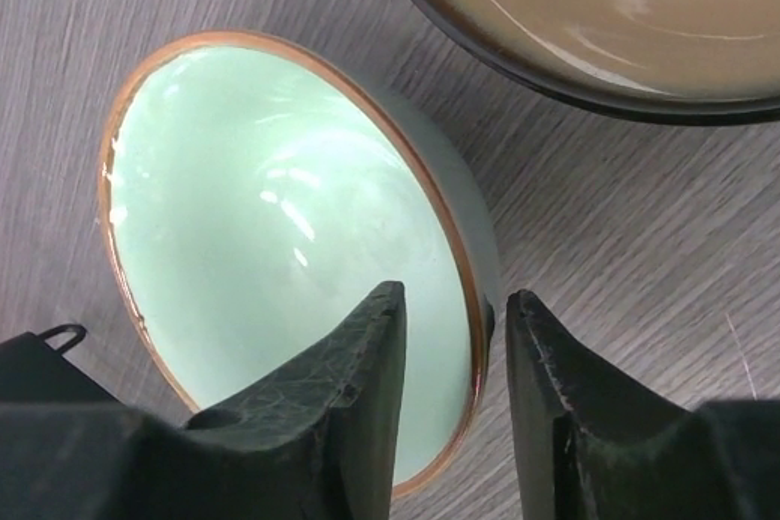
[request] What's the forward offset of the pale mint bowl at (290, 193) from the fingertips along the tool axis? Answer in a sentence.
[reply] Counting only the direction the gripper points, the pale mint bowl at (290, 193) is ahead of the jaw tips by 41 millimeters.
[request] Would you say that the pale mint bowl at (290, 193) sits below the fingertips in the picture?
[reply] No.
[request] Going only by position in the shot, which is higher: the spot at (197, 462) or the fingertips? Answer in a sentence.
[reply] The fingertips are higher in the shot.
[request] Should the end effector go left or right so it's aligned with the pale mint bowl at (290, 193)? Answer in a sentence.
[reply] Horizontally, the pale mint bowl at (290, 193) is offset from the gripper to the left.
